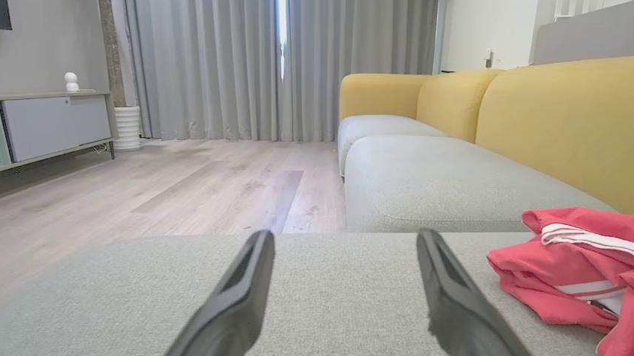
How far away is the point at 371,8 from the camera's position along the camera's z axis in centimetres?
351.3

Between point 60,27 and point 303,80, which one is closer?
point 60,27

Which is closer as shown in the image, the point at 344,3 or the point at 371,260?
the point at 371,260

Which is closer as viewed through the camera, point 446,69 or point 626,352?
point 626,352

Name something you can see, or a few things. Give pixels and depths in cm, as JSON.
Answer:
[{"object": "potted tree", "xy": [109, 40], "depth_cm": 304.1}]

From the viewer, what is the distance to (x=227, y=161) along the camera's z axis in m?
2.78

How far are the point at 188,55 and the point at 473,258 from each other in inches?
149.24

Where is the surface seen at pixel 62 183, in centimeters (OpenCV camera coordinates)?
(-145.4, 3.5, 215.5)

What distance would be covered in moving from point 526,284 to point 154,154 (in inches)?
122.73

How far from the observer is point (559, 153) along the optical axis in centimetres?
100.0

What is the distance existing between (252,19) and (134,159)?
1722 millimetres

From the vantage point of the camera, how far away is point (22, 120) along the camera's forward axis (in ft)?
6.51

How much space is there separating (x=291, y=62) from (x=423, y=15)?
4.358ft

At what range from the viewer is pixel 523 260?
308 mm

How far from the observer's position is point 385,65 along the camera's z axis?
360.5 centimetres

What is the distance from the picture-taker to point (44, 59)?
261.1 centimetres

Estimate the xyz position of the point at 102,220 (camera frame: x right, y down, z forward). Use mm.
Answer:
(-914, 182, 1594)

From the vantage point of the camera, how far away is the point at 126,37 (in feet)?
11.96
